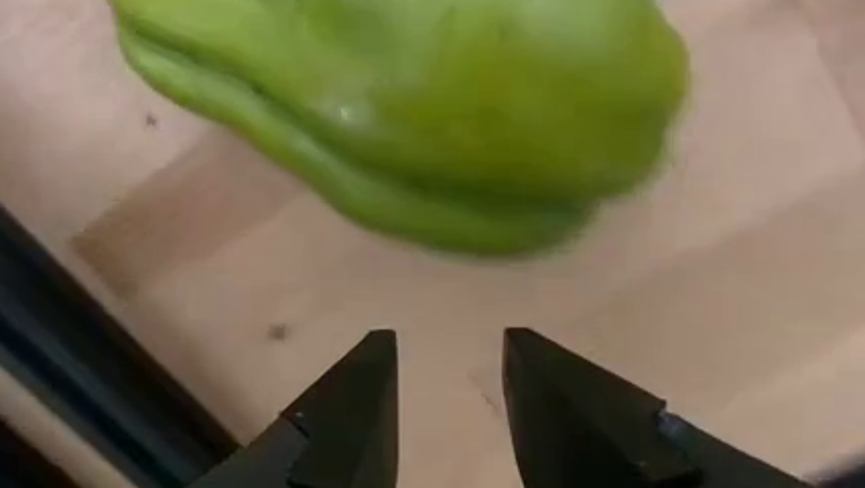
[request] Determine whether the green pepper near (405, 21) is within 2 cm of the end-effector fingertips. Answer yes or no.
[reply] No.
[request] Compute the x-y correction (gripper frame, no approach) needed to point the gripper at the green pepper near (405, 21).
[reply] 0.7 cm to the left, 5.4 cm up.
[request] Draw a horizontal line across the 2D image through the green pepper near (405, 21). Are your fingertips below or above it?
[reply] Below.
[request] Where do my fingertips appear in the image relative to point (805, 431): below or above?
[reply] Above.
